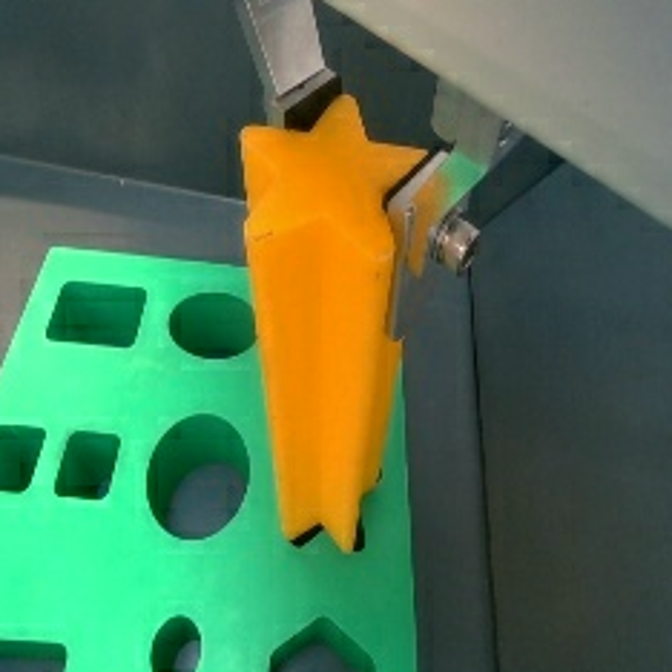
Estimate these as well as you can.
Pixel (x=168, y=27) sits 333 millimeters from the camera.
Pixel (x=113, y=328) sits 300 millimeters from the camera.
Pixel (x=526, y=656) sits 234 millimeters from the camera.
Pixel (x=512, y=420) sits 296 millimeters from the camera.
Pixel (x=392, y=587) sits 215 millimeters from the camera.
Pixel (x=153, y=119) sits 369 millimeters from the camera.
A straight line from pixel (x=168, y=27) to pixel (x=153, y=119) would be 58 millimeters long.
The 3D distance between pixel (x=526, y=656) and pixel (x=512, y=420) comes to 106 millimeters.
